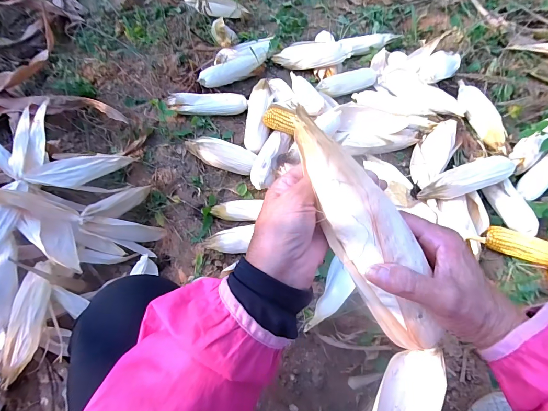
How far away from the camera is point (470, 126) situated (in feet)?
2.658

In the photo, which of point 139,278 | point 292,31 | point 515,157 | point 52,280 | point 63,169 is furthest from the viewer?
point 292,31

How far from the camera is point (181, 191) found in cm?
81.0

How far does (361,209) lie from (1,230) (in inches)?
27.35

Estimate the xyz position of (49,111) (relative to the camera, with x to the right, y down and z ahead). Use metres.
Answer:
(-0.636, -0.268, 0.881)

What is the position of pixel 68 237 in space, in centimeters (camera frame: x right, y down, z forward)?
(-42.9, 6.7, 64.8)

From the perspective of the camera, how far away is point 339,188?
22.9 centimetres

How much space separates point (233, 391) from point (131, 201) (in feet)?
2.119

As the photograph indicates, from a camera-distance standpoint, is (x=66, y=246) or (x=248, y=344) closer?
(x=248, y=344)

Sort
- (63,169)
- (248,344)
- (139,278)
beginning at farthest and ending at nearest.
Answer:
(63,169) → (139,278) → (248,344)

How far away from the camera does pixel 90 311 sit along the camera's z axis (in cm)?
28.9

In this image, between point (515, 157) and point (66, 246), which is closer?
point (66, 246)

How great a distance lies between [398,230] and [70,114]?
108.6 centimetres

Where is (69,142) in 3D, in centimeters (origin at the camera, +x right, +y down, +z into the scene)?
(-60.9, -18.8, 92.6)

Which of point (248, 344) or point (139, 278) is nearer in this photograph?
point (248, 344)

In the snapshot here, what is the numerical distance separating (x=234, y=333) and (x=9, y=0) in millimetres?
1542

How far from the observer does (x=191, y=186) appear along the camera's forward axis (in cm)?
81.2

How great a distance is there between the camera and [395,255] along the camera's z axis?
23.3 centimetres

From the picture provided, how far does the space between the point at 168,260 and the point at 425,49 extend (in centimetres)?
87.0

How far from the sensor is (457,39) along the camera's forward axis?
3.184 ft

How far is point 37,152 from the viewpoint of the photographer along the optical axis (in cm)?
64.6

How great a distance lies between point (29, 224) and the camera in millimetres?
609

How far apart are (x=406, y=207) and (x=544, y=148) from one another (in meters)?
0.359
